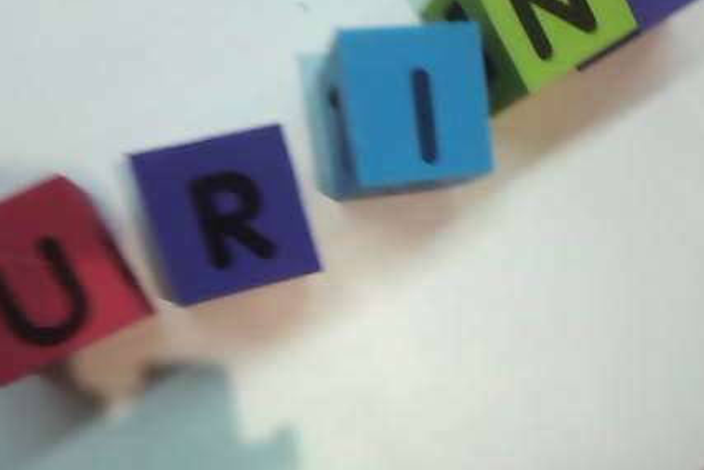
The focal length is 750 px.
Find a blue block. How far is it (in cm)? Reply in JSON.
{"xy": [223, 202], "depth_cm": 24.3}
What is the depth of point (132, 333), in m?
0.29
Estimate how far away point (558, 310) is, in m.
0.33
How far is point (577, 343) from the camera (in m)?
0.33
